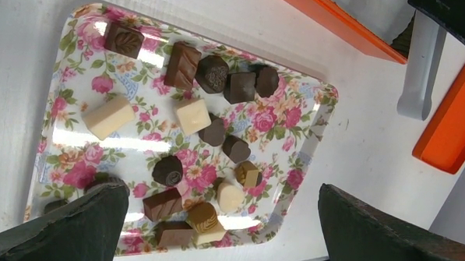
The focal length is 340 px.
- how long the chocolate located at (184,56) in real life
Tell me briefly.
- Around 1.3 inches, longest side.
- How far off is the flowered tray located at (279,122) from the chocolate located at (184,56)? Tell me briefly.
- Roughly 5.8 inches in a straight line.
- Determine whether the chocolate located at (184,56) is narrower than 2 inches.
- yep
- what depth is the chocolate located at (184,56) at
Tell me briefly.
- The camera is 10.6 inches from the chocolate located at (184,56).
